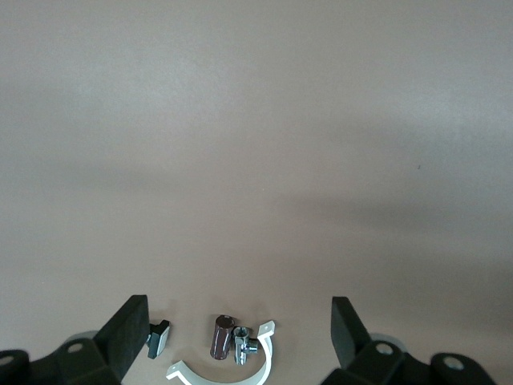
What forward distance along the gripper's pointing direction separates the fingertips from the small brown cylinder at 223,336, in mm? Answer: Something like 285 millimeters.
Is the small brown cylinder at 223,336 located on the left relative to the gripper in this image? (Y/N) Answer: Y
